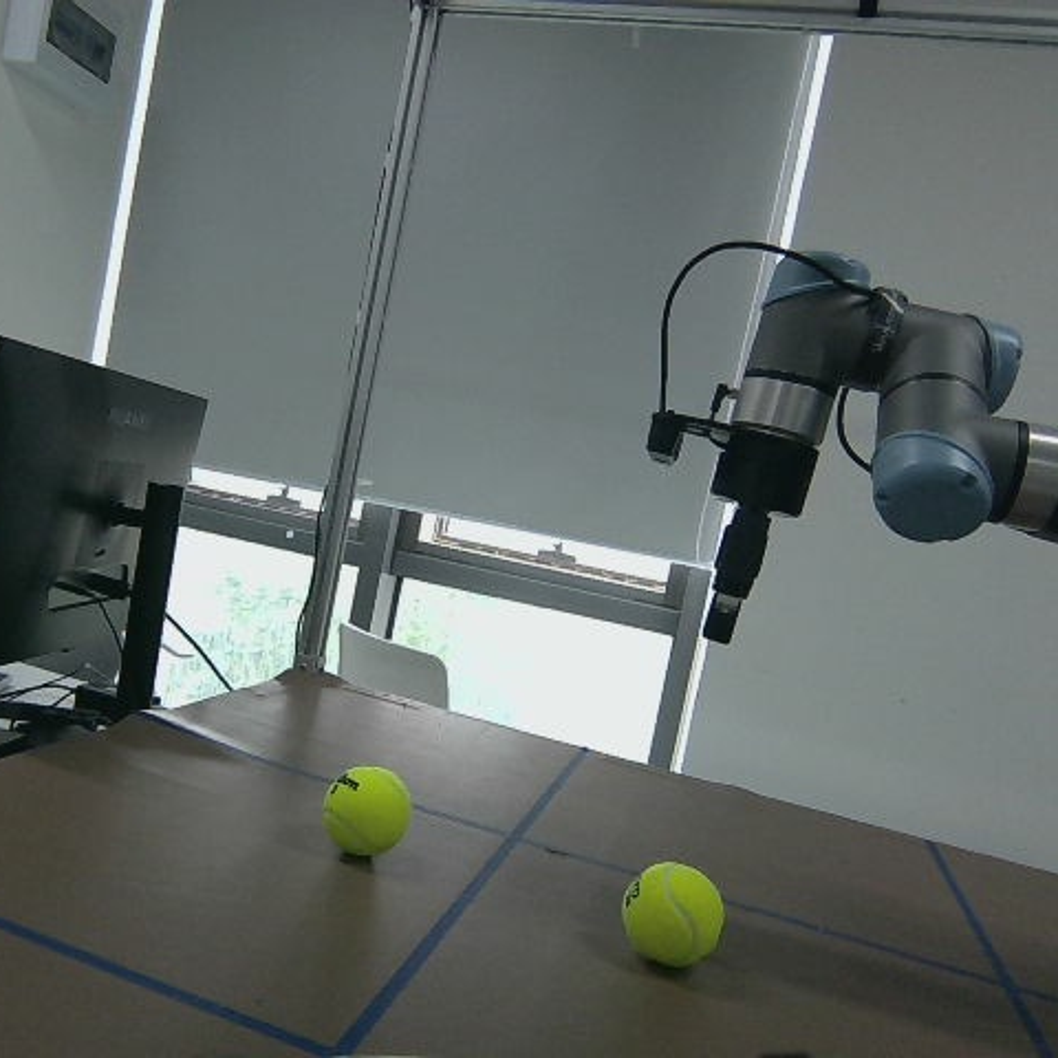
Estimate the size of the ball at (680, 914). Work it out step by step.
Physical size ≈ 6.8 cm
Edge pixels: (622, 914), (724, 914)
Size in the image = 724 − 622 = 102 px
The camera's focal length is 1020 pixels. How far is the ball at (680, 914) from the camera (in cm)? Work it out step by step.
Distance = focal length × physical size ÷ size in the image = 1020 × 6.8 ÷ 102 = 68.0 cm
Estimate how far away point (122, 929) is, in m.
0.609
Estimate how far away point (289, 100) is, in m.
2.756
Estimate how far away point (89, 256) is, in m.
2.752
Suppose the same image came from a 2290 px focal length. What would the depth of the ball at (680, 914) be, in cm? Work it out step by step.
Distance = focal length × physical size ÷ size in the image = 2290 × 6.8 ÷ 102 = 152.7 cm
